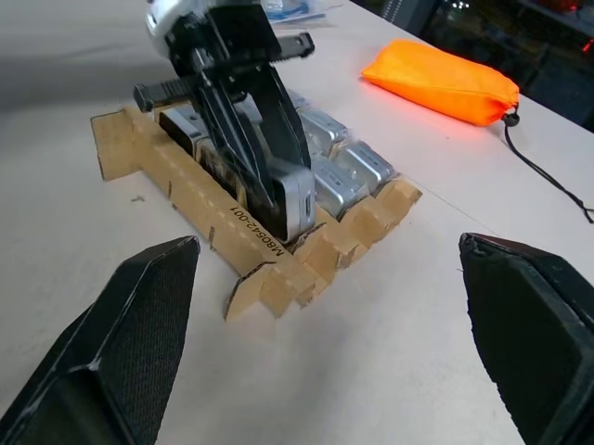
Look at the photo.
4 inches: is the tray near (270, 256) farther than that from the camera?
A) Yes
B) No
A) Yes
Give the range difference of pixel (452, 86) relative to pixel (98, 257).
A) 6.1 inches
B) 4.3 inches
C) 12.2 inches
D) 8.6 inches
D) 8.6 inches
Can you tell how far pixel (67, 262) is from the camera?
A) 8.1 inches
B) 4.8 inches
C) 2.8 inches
A) 8.1 inches
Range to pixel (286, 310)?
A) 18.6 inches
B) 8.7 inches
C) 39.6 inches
B) 8.7 inches
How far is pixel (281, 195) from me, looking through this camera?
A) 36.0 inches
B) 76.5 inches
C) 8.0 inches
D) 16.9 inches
C) 8.0 inches
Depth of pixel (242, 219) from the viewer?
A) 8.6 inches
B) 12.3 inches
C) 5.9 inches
A) 8.6 inches
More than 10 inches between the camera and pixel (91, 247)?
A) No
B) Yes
A) No
